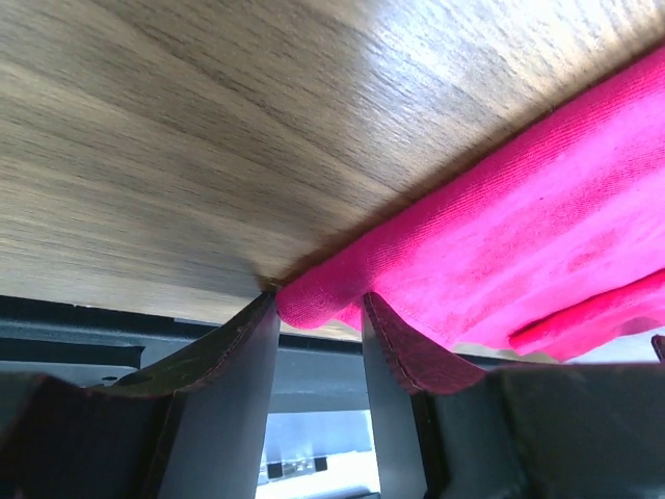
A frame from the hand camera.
Seen from the camera, the surface at (196, 127) lies at a depth of 77 mm.
Checking the surface at (86, 178) against the surface at (552, 213), the farther from the camera turns out to be the surface at (552, 213).
The front-to-back separation from the surface at (299, 34) back to the surface at (640, 137) is 30 mm.
